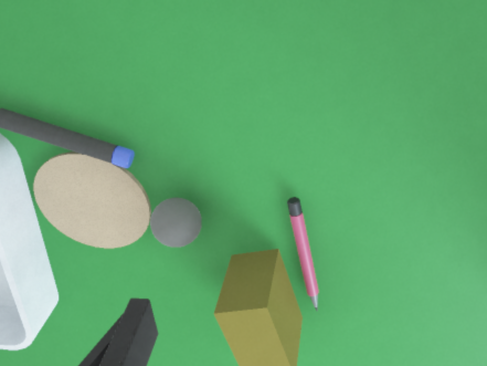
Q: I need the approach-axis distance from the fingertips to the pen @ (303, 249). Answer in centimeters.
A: 24.2cm
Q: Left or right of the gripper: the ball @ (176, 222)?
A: left
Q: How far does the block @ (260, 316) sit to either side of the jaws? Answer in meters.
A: 0.064m to the left
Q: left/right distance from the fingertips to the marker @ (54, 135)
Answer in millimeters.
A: 217mm to the left
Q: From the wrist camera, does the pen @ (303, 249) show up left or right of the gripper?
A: left
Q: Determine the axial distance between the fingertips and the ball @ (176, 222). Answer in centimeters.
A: 22.0cm
